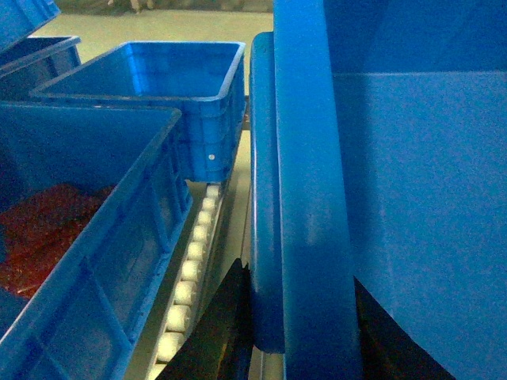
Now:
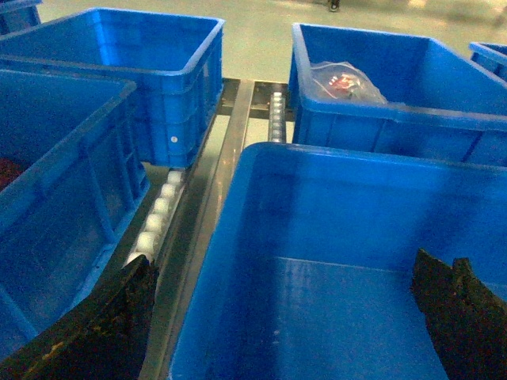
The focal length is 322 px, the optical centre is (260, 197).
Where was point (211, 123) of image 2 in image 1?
[239, 138]
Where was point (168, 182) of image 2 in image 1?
[207, 196]
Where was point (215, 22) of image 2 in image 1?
[237, 46]
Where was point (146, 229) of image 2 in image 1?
[193, 239]
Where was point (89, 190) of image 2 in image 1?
[151, 207]
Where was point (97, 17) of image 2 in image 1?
[129, 50]
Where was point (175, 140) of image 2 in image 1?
[212, 158]
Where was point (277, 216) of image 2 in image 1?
hidden
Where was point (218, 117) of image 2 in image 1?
[243, 132]
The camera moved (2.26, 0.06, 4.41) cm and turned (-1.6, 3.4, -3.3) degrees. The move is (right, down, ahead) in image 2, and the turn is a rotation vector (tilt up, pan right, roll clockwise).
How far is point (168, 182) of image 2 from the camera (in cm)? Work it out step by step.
In image 1: (207, 196)
Lens distortion: small
Without the rotation = (207, 196) rotated by (1.6, -3.4, 3.3) degrees = (188, 183)
Shift in x = 188 - 168 = 20 px
Pixels from centre = 188 - 260 = -72 px
Depth = (focal length × move right - pixels from centre × move ahead) / shift = (322 × 2.26 - (-72) × 4.41) / 20 = (727.72 - (-317.52)) / 20 = 1045.24 / 20 = 52.3 cm
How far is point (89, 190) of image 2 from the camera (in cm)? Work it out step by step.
In image 1: (151, 207)
Lens distortion: small
Without the rotation = (151, 207) rotated by (1.6, -3.4, 3.3) degrees = (129, 191)
Shift in x = 129 - 89 = 40 px
Pixels from centre = 129 - 260 = -131 px
Depth = (focal length × move right - pixels from centre × move ahead) / shift = (322 × 2.26 - (-131) × 4.41) / 40 = (727.72 - (-577.71)) / 40 = 1305.43 / 40 = 32.6 cm
